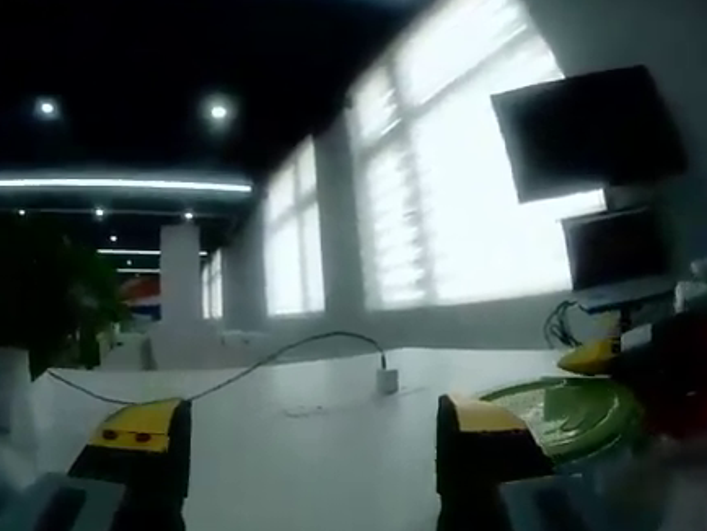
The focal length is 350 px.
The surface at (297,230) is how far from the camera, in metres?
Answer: Its depth is about 3.604 m.
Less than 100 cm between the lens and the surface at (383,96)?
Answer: No.
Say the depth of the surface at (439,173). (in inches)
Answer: Roughly 74.1 in from the viewpoint.
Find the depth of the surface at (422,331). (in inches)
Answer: I'd estimate 78.1 in.
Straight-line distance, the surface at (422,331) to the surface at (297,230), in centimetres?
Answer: Straight line: 205.2 cm.
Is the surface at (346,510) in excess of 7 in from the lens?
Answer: Yes.
